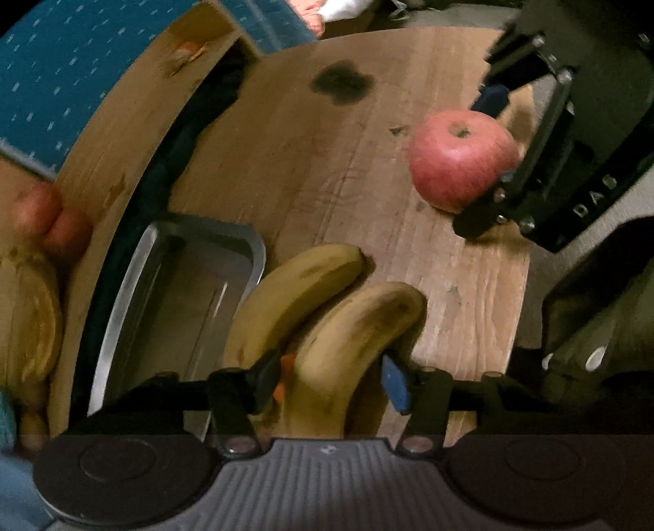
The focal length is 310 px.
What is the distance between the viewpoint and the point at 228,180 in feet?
0.932

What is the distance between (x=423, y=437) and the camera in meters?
0.061

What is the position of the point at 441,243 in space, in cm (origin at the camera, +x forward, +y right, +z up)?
(17.6, 6.8, 2.4)

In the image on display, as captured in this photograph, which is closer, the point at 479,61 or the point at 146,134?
the point at 479,61

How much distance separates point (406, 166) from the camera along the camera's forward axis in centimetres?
20.1

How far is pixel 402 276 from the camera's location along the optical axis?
181mm

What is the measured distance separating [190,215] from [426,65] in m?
0.280

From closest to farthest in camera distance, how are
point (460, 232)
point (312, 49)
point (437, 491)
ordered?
point (437, 491) < point (460, 232) < point (312, 49)

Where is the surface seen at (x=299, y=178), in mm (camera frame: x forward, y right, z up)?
(241, -25, 87)

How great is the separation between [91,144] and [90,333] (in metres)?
0.248

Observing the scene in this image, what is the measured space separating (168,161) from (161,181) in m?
0.028

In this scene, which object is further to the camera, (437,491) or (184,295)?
(184,295)

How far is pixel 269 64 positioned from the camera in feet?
1.104

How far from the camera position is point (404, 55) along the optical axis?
0.233 meters

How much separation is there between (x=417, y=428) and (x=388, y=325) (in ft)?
0.283

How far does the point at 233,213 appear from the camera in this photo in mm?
264

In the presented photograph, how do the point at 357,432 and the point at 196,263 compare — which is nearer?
the point at 357,432

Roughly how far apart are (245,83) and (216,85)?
42 millimetres

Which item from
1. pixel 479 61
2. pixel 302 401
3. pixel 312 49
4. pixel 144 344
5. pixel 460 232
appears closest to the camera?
pixel 302 401

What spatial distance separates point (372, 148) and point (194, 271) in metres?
0.192

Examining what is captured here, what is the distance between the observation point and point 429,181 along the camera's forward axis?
0.517 feet

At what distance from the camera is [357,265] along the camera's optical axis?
0.186 meters

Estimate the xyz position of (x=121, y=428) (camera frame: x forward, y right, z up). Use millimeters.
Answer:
(55, -52, -36)
